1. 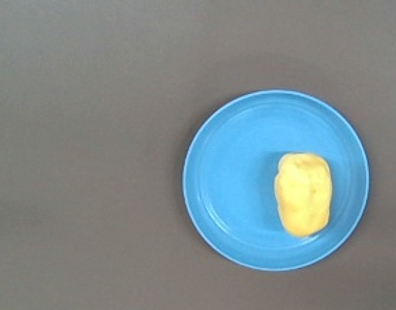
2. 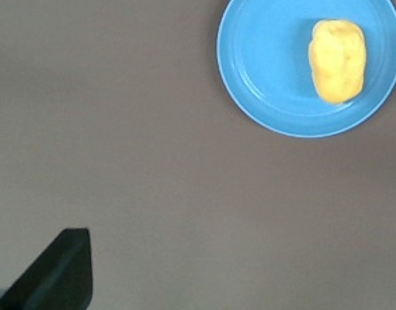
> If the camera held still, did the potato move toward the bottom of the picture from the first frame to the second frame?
no
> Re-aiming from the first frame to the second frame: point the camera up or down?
down
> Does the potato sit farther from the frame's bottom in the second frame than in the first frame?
yes
